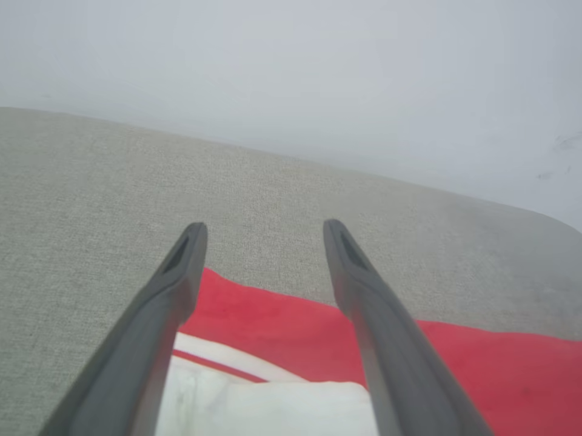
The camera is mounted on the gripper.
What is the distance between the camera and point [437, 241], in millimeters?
378 mm
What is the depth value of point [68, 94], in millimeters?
522 mm
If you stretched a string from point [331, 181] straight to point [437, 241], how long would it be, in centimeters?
15.6 cm
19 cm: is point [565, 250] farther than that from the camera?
yes
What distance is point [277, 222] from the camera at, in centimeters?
32.1 cm
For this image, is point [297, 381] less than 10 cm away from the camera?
no
